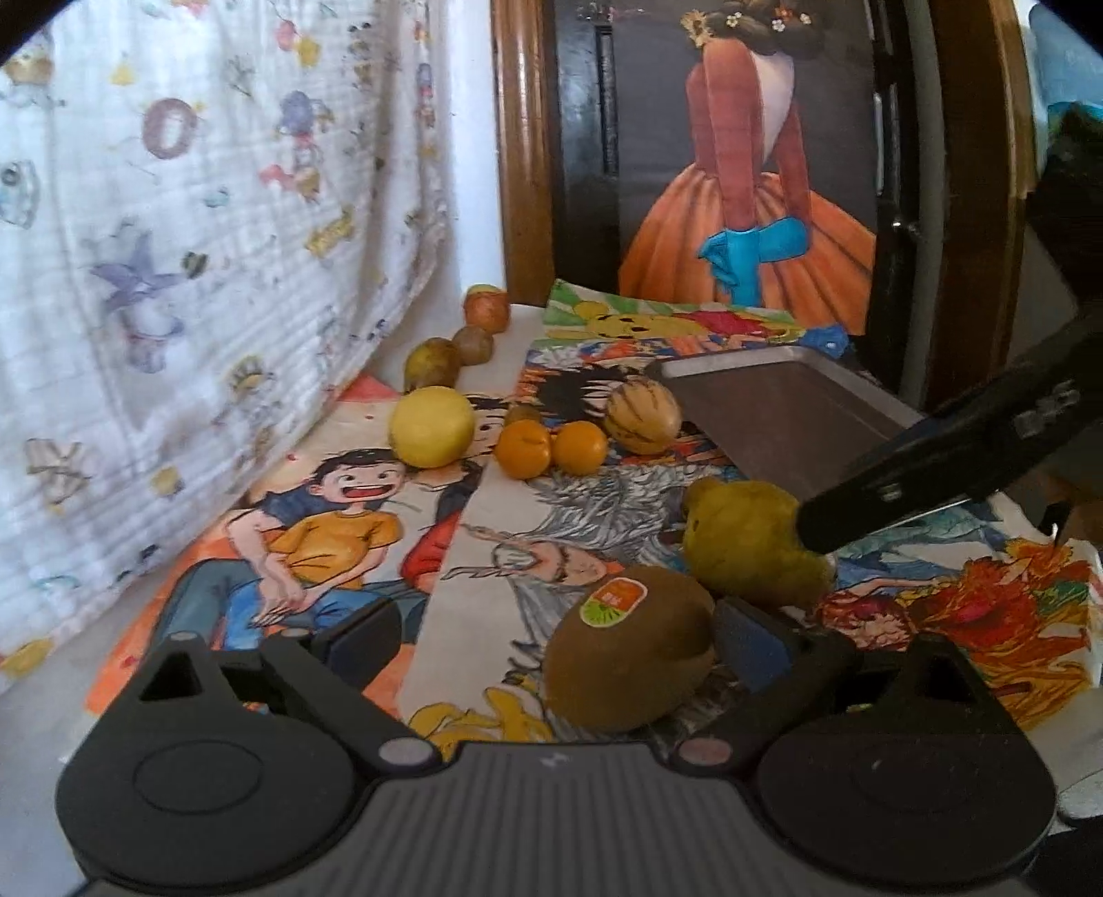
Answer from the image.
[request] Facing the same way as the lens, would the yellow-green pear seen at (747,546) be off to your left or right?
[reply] right
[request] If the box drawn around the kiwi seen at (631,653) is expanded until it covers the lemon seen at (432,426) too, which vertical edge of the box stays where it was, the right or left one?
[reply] right
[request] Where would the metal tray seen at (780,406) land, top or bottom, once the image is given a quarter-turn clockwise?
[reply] bottom
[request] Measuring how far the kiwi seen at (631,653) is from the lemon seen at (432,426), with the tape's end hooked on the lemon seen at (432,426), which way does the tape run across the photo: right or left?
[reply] right
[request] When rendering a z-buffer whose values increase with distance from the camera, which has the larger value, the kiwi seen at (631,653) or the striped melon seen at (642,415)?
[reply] the striped melon
